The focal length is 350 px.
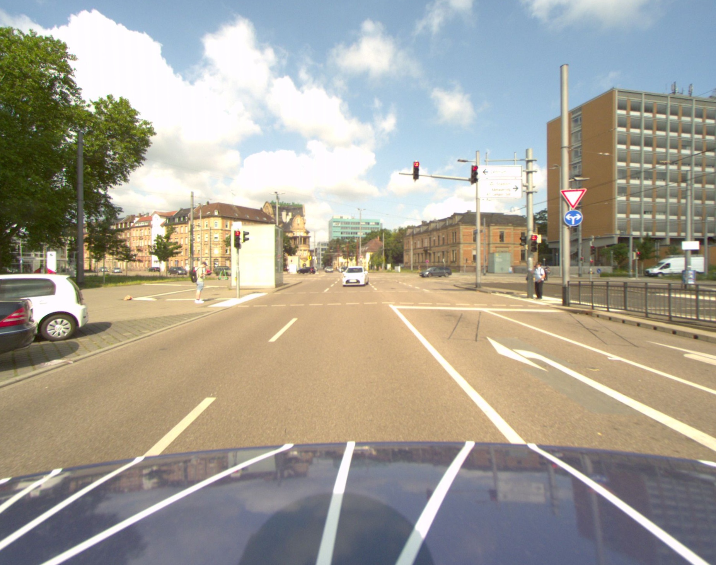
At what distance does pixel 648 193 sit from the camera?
7288cm

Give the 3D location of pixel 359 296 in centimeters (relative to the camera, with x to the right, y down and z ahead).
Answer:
(6, 67, 1784)

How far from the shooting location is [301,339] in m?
7.84

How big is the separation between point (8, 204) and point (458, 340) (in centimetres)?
2785

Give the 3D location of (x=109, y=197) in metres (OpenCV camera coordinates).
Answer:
(-25.65, -8.76, 35.45)

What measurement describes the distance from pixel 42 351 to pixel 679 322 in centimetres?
1583

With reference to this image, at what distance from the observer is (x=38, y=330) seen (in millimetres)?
7059

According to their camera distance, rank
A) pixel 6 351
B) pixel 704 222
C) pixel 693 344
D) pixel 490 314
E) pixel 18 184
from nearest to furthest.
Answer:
pixel 6 351 < pixel 693 344 < pixel 490 314 < pixel 18 184 < pixel 704 222

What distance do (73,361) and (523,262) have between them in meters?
85.4

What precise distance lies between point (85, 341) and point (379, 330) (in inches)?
273

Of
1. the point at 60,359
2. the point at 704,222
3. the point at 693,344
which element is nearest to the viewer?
the point at 60,359

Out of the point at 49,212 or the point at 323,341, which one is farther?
the point at 49,212

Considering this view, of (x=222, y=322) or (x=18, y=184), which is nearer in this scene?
(x=222, y=322)

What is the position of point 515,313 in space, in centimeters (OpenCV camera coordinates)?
(537, 105, 1216)

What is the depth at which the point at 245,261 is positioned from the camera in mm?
22352

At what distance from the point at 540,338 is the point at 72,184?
33.4 meters

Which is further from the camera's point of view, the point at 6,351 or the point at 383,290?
the point at 383,290

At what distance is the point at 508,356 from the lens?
21.4ft

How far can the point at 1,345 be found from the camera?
4.98m

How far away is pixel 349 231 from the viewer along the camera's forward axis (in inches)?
1577

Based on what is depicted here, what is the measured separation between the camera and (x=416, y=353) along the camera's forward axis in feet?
21.5

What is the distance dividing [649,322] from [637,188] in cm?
8143

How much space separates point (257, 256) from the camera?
22.4 meters
